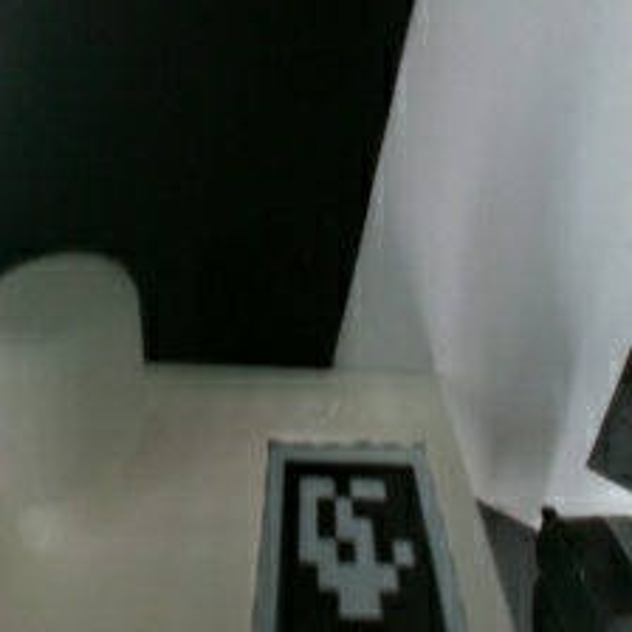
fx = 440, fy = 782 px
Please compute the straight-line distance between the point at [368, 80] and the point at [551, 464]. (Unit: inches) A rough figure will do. 2 in
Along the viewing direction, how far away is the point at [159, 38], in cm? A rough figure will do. 7 cm
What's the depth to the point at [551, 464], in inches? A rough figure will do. 4 in
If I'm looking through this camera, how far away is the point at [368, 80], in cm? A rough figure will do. 8 cm
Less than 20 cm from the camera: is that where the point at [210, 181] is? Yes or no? yes
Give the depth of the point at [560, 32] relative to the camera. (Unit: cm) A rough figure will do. 7 cm
